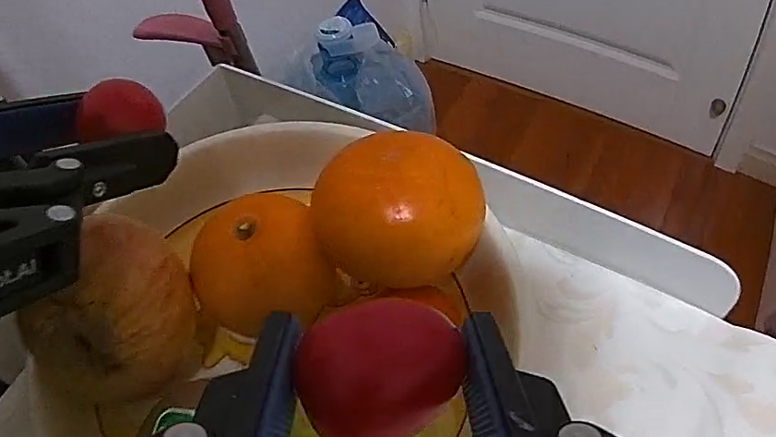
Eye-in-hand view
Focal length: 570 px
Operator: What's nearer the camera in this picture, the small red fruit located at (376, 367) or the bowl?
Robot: That's the small red fruit.
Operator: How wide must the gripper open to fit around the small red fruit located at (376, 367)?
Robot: Probably around 1.4 inches.
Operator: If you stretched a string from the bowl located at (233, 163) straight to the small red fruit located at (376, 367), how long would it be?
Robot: Approximately 6.7 inches.
